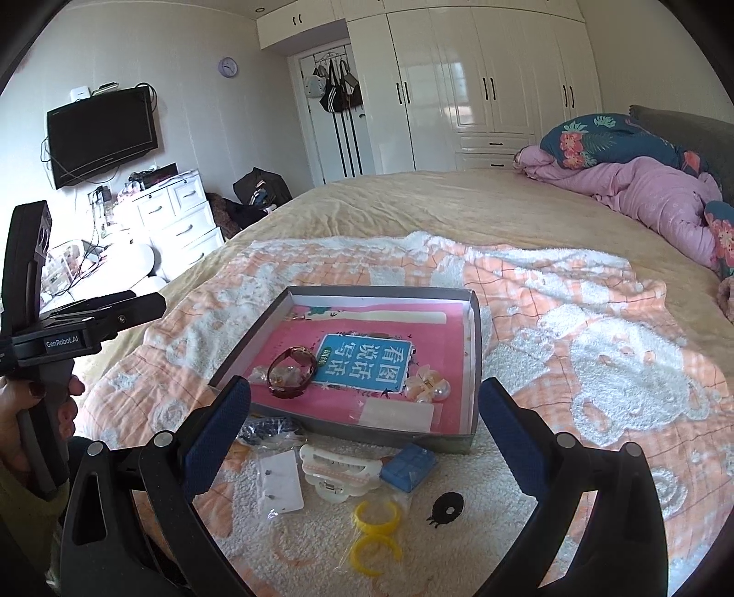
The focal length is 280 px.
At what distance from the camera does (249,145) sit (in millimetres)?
2205

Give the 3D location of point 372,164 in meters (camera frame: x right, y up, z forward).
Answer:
(0.098, 1.655, 3.101)

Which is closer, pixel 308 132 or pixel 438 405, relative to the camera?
pixel 438 405

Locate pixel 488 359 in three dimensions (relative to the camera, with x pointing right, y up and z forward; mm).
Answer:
(150, -69, 313)

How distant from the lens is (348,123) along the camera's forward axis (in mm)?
2882

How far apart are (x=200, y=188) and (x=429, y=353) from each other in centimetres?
177.3

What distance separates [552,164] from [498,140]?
132.8 centimetres

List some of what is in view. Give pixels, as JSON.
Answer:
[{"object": "yellow rings", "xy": [376, 527]}, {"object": "tray", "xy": [475, 340]}, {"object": "bracelet", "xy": [293, 371]}]

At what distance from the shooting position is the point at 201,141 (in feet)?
5.469

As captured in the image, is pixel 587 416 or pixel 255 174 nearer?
pixel 587 416

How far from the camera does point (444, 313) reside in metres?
0.400

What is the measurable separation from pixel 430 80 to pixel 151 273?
2.636 m

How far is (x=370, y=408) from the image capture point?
270mm

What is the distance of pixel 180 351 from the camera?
1.401 ft

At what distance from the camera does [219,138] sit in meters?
1.849

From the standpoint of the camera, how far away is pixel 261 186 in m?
2.148

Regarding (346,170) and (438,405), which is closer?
(438,405)

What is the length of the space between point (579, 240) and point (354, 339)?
2.077ft
